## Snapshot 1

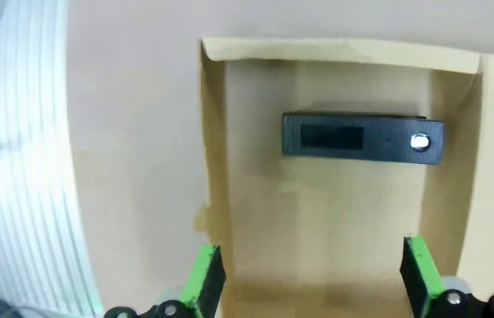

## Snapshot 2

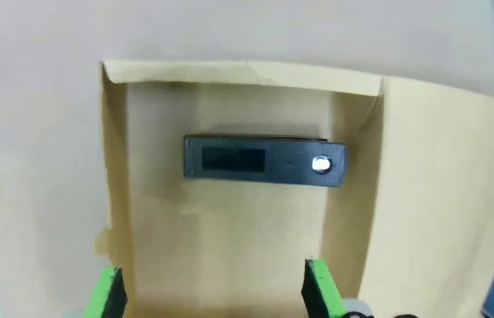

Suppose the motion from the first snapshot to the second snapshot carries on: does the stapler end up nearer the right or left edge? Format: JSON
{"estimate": "left"}
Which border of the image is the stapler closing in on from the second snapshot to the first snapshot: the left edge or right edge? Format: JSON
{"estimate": "right edge"}
